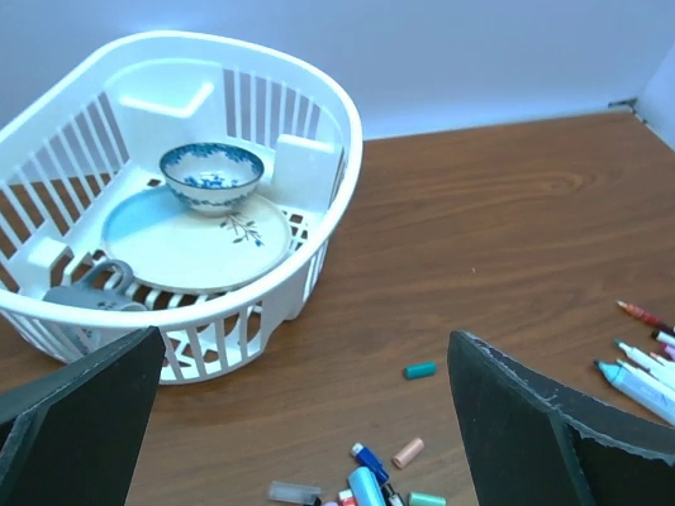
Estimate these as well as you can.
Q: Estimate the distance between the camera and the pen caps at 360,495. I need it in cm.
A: 41.1
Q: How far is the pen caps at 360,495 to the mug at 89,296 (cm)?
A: 30.4
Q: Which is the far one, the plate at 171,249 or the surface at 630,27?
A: surface at 630,27
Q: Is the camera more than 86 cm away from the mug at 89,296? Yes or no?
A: no
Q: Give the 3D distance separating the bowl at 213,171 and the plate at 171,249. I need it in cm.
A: 12.7
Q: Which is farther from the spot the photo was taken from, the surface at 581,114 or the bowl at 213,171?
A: surface at 581,114
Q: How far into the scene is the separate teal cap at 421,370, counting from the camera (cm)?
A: 50.1
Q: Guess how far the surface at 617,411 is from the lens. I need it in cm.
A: 8.7
